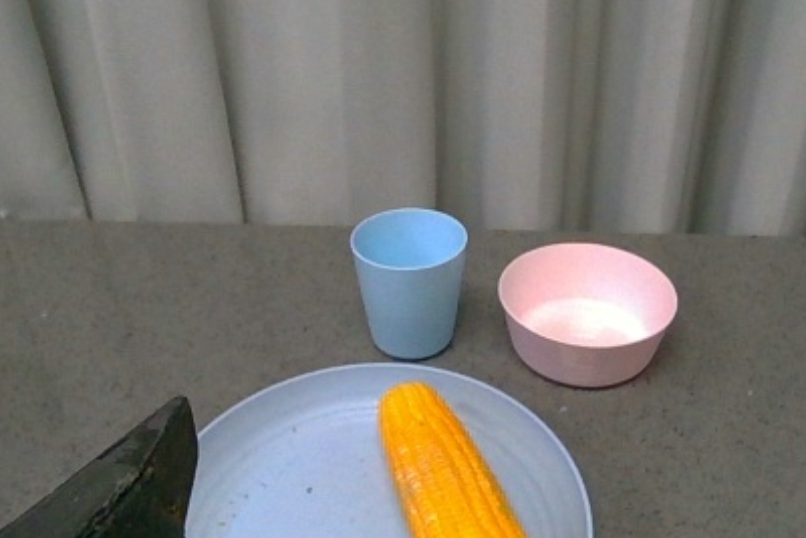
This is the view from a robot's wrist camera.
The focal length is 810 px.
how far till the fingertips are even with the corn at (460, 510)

7.4 inches

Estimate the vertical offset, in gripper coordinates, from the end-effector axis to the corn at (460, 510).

down: 9.1 inches

